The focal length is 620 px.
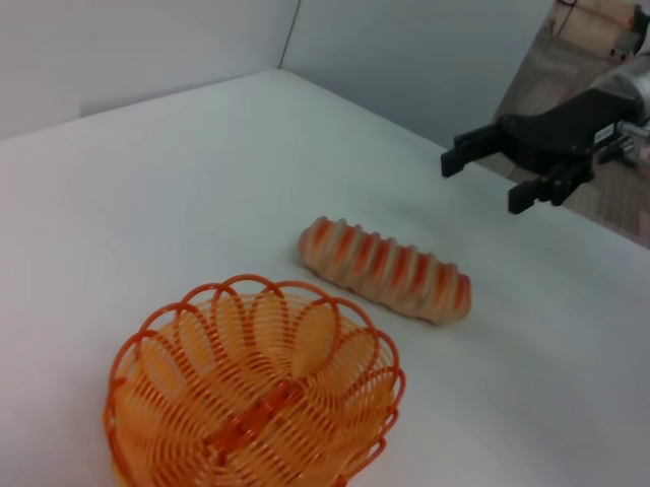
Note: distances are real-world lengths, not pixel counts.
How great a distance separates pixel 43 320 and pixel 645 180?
3310 millimetres

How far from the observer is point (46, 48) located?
47.6cm

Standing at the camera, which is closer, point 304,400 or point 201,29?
point 304,400

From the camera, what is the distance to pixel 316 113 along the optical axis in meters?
0.775

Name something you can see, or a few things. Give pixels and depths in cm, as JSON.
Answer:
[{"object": "basket", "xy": [254, 406], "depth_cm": 33.6}, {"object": "bread", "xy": [384, 269], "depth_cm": 46.0}]

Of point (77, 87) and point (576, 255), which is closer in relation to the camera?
point (77, 87)

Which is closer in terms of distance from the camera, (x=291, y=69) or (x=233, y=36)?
(x=233, y=36)

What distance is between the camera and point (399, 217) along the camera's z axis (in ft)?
2.002

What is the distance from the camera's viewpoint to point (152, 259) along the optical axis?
0.430 metres

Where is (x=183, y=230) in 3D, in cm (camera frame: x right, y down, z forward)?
(-10.2, -1.2, 46.9)

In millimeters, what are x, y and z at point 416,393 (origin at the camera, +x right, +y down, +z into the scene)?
(65, 96, 407)

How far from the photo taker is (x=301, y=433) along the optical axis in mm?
333

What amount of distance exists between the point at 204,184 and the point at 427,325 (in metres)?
0.224

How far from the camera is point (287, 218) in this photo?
1.763ft

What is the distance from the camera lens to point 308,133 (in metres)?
0.712

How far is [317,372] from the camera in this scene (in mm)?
367

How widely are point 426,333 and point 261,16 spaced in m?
0.455

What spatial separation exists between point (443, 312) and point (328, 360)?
129mm
